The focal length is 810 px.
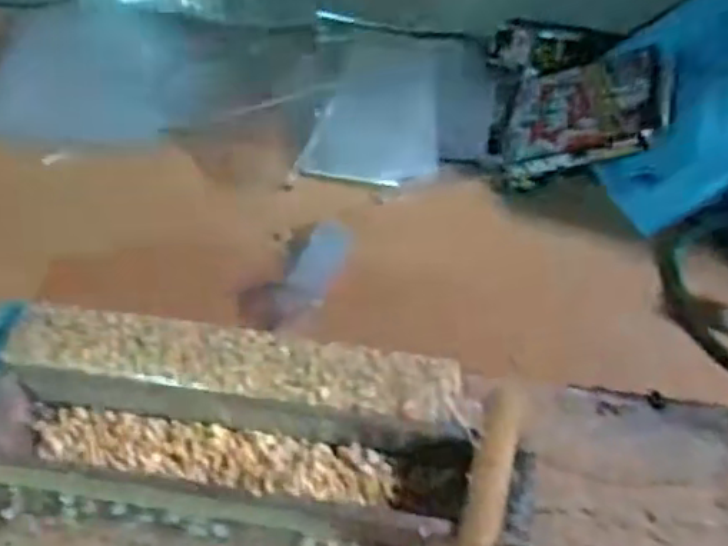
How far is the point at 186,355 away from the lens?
64.9 cm

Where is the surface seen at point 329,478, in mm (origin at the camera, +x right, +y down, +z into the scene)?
(-27, 159, 617)

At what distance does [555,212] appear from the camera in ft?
2.75

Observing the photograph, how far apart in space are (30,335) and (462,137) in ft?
1.62

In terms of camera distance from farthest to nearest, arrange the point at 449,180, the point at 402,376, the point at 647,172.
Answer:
the point at 449,180, the point at 647,172, the point at 402,376

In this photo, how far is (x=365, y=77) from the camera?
907 mm

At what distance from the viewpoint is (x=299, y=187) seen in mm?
859

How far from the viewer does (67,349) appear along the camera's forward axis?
64.8cm

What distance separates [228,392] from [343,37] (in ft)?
1.66

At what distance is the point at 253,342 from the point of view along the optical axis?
26.09 inches

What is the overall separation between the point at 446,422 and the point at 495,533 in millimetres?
96

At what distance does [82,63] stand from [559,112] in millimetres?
562

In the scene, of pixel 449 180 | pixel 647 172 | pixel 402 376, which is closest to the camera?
pixel 402 376

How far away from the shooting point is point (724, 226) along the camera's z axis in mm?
779

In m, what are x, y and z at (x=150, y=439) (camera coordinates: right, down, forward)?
(-0.173, 0.135, 0.635)

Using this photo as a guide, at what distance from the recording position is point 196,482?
0.62 metres

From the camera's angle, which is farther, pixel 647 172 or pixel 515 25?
pixel 515 25

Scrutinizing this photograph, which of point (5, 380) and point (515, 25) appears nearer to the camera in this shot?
point (5, 380)

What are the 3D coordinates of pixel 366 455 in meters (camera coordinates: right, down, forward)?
(0.001, 0.145, 0.633)

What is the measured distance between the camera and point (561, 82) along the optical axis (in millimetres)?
930

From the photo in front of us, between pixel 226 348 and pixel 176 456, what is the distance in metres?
0.10

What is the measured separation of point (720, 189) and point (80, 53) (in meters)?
0.72
